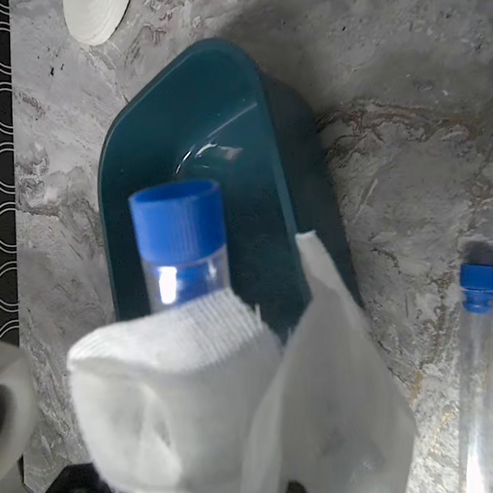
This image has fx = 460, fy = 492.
If the test tube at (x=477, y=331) and the blue cap at (x=178, y=212) swapped places, would the test tube end up farther left in the picture?
A. yes
B. no
Answer: A
If a sonar at the camera pinged, whose echo would come back first, the test tube or the blue cap at (x=178, y=212)?
A. the test tube
B. the blue cap
Answer: B
Sorting objects by depth in ascending order, with depth measured from the camera, which comes first, the test tube or the blue cap at (x=178, y=212)?
A. the blue cap
B. the test tube
Answer: A
If the gripper is at the image centre, which way, right or left, must it move in the image to get away from the test tube?
A. right
B. left
Answer: B
